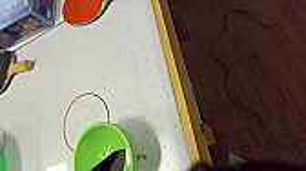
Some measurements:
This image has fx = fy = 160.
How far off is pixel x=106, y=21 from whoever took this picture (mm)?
374 mm.
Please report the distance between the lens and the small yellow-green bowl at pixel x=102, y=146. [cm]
28.1 cm.
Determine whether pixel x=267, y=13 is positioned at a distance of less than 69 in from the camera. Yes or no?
Yes.
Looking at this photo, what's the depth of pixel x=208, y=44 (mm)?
1041 mm.
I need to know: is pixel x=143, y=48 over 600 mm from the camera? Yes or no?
No.
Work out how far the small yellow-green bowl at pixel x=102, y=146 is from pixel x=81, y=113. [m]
0.104 m.
